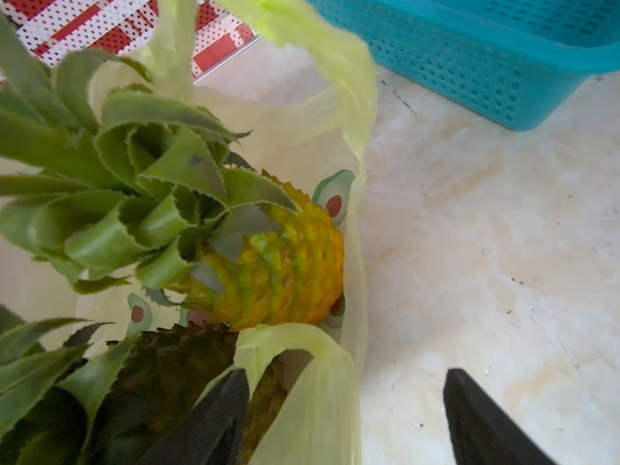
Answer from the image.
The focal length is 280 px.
Please estimate the fingertips' distance from the pineapple at pixel x=142, y=193. (in cm) Digits only.
Answer:
9.1
By how much, and which way, is the basket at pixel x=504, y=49 off to the side of the gripper? (in cm) Digits only. Use signs: + is right.
Answer:
8.9
What is the forward (approach-axis) distance from the jaw tips to the basket? (in cm) Digits only.
Answer:
11.7
up/down in my cam frame to face the basket
Answer:
up
